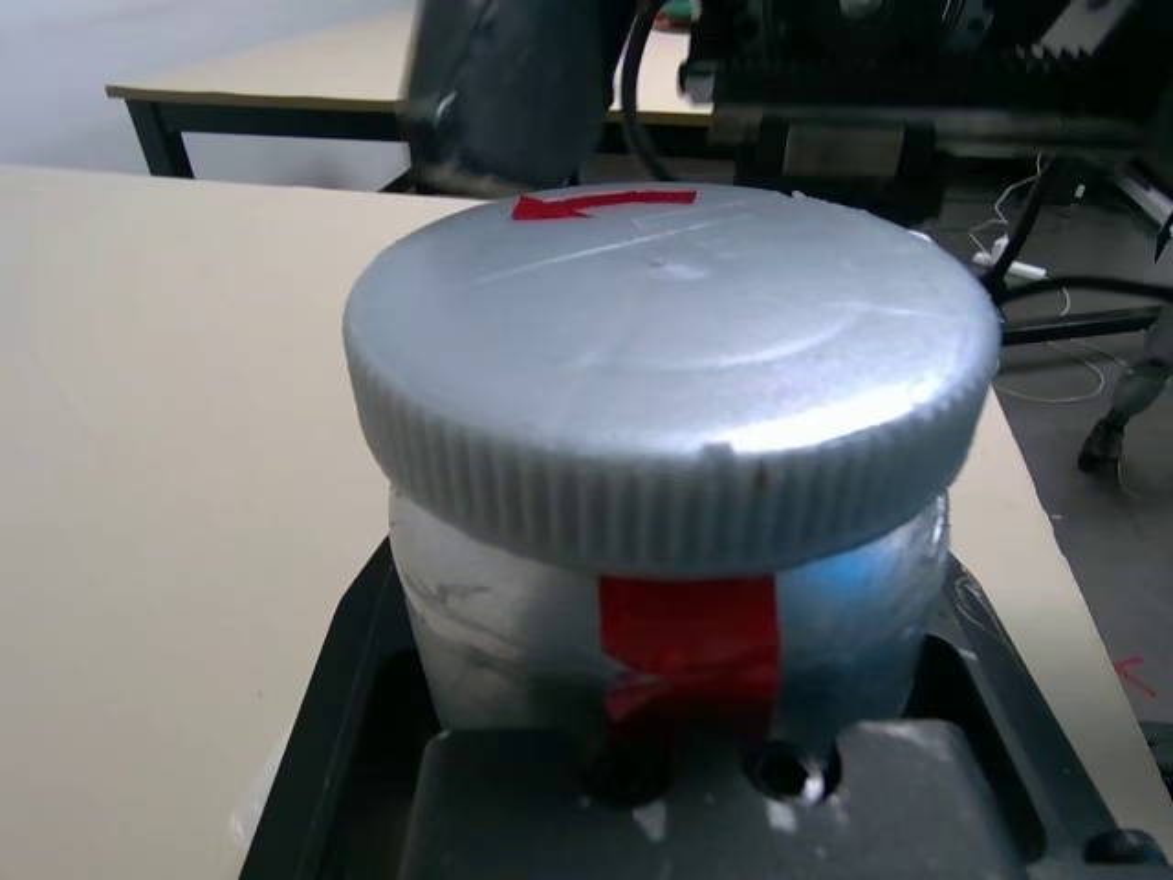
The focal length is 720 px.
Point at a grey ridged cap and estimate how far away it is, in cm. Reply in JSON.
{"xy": [735, 380], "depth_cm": 5.7}
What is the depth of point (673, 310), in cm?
6.6
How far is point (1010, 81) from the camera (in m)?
0.125
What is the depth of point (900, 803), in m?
0.058
